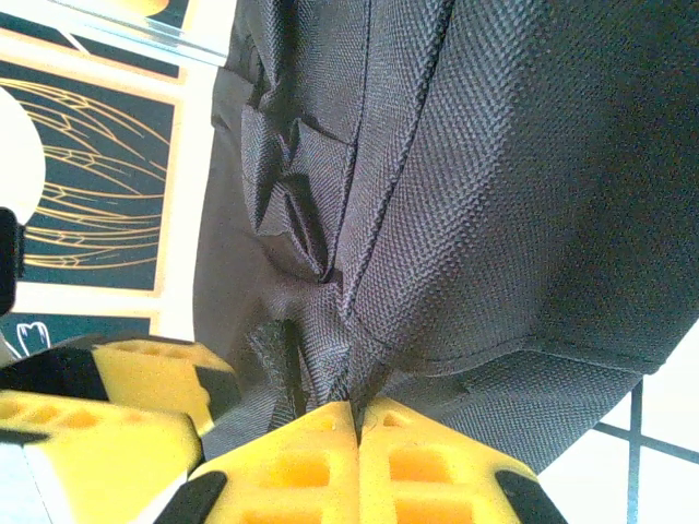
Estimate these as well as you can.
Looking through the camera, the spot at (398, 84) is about 7.2 centimetres away.
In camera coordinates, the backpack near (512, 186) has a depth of 7.0 centimetres.
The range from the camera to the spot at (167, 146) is 70.1 centimetres.
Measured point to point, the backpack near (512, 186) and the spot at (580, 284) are 4.4 centimetres apart.
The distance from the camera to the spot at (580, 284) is 10.0 centimetres.
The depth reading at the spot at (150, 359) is 16.9 centimetres.
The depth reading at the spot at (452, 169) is 7.0 centimetres.
